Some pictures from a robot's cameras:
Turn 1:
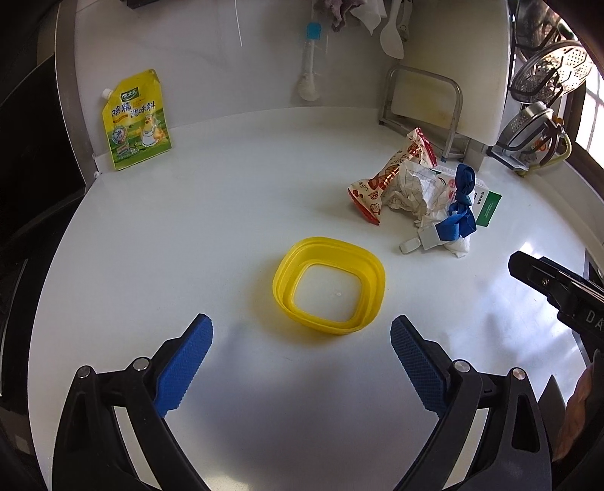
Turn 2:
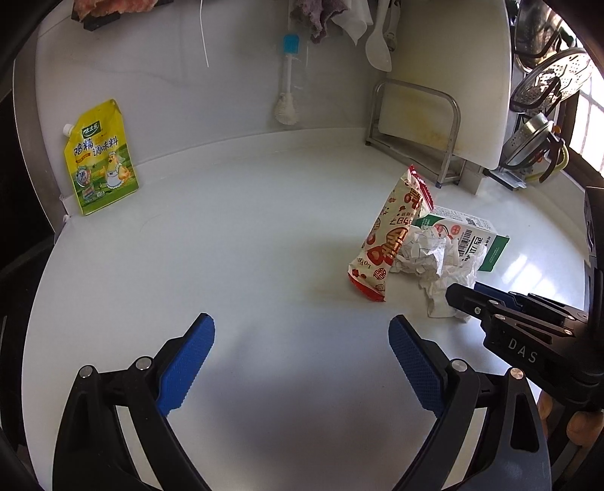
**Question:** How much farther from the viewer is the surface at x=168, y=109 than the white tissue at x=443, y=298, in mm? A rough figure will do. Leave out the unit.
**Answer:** 125

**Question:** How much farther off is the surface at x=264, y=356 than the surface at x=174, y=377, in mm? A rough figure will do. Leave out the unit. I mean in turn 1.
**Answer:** 64

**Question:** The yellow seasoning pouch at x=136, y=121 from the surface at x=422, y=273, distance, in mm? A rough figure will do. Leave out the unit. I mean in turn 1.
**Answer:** 500

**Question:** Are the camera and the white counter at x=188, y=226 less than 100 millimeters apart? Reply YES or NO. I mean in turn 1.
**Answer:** NO

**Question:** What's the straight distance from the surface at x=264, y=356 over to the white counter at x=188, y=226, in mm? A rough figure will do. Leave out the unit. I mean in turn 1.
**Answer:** 150

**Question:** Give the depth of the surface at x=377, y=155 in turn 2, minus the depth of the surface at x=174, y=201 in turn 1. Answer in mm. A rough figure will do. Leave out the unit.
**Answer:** 197

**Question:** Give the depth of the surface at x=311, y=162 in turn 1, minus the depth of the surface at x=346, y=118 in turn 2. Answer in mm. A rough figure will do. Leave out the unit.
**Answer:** -129

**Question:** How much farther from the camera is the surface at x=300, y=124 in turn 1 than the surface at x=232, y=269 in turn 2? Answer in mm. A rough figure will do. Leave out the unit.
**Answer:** 239

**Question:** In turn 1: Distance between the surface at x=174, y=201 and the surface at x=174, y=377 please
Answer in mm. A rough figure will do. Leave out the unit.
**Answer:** 229

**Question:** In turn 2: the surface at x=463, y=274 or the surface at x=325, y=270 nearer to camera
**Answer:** surface at x=463, y=274

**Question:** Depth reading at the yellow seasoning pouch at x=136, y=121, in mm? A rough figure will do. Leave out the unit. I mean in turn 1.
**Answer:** 294

